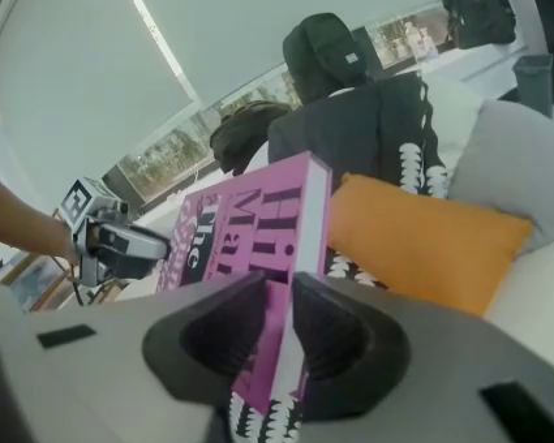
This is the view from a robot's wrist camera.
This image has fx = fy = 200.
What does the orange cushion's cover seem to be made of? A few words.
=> Some kind of fabric
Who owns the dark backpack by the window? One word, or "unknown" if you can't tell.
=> Unknown
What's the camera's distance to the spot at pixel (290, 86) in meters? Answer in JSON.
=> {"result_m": 0.775}
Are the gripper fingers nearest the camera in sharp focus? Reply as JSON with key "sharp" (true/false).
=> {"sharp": false}
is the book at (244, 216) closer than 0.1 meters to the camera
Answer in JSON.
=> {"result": false}
